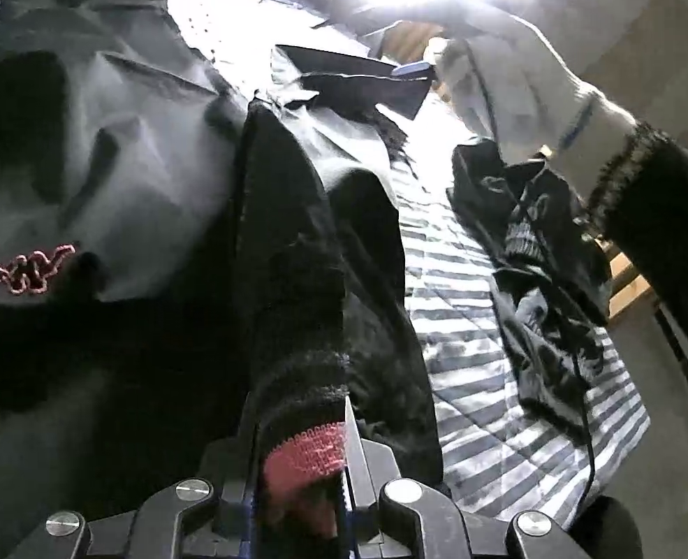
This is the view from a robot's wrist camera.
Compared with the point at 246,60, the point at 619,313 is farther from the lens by 24 centimetres.
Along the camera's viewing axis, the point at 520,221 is 51 centimetres out.
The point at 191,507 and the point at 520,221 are 51 centimetres apart.
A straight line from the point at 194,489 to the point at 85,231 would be 15 centimetres long.
